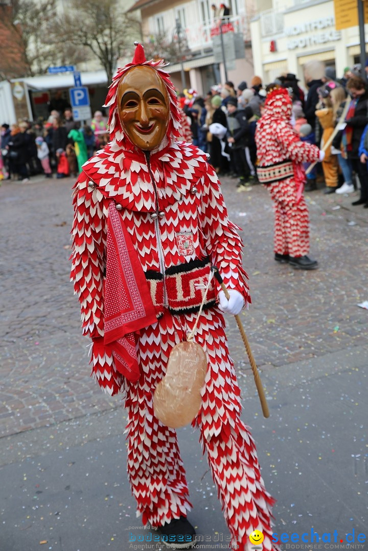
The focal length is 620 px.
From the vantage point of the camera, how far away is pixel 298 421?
3801 millimetres

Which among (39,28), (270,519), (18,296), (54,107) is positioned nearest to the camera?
(270,519)

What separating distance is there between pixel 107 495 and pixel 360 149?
743 cm

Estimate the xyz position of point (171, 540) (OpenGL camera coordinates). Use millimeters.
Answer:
(-54, -1199, -2828)

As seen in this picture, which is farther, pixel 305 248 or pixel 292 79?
pixel 292 79

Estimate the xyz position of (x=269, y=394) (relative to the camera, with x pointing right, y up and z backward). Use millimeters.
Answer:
(574, -797, -4191)

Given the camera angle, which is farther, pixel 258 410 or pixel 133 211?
pixel 258 410

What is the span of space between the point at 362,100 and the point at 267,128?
12.0ft

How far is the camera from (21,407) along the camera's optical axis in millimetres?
4402

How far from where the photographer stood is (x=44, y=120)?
29.0m

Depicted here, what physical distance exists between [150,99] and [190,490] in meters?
1.97

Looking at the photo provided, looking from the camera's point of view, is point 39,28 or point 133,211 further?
point 39,28

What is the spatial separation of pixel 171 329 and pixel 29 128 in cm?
2126

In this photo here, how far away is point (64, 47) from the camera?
108 ft

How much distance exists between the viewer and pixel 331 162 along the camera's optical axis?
36.6 ft

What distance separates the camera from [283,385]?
4.30 m

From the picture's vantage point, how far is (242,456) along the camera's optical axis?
2.48 meters

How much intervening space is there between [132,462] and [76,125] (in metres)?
18.0

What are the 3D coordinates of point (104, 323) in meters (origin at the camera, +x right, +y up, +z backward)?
(-0.34, -0.20, -2.68)

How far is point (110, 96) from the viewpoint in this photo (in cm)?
265

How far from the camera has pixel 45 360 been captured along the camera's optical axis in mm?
5238

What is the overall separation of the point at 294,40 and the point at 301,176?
2067cm

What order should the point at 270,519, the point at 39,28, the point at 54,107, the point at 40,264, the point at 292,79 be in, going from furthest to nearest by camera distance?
the point at 39,28 > the point at 54,107 > the point at 292,79 > the point at 40,264 > the point at 270,519
